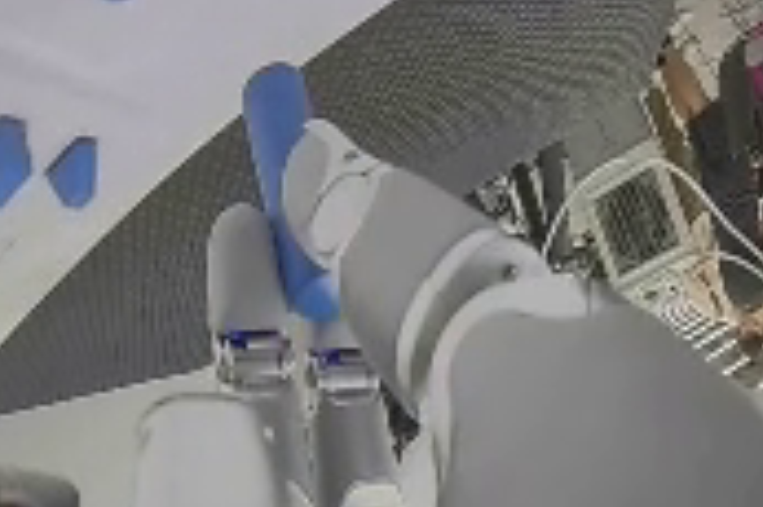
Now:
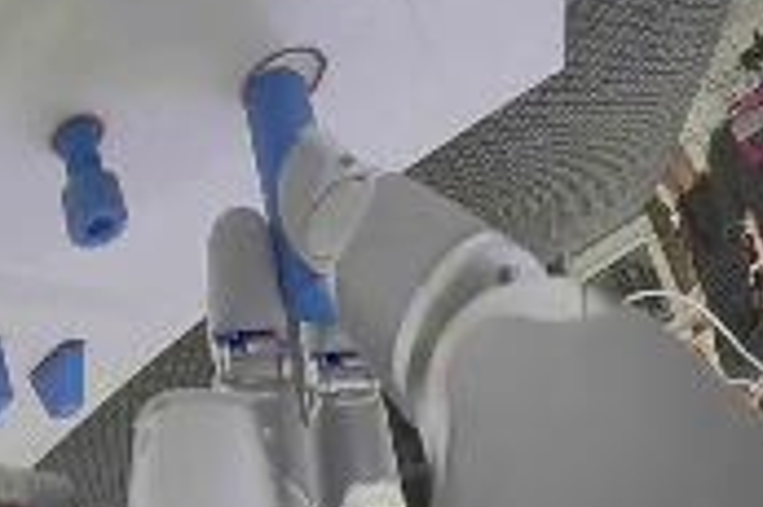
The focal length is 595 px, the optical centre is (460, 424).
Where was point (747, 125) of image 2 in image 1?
[759, 52]
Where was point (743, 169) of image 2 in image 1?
[753, 96]
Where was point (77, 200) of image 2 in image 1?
out of view
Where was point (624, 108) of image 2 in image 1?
out of view
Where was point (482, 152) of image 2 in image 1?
out of view
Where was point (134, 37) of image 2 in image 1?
out of view
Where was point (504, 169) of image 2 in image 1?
[489, 20]
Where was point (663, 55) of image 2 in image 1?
out of view
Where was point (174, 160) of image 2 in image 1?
out of view
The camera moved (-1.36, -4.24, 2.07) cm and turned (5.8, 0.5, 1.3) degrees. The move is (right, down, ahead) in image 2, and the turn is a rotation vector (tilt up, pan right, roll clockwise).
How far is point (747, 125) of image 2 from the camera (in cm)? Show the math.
Match in image 1: (759, 52)
Lens distortion: too large to triangulate
Estimated depth ≈ 225.9 cm
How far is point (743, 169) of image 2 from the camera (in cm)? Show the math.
Match in image 1: (753, 96)
Lens distortion: too large to triangulate
Estimated depth ≈ 234.6 cm
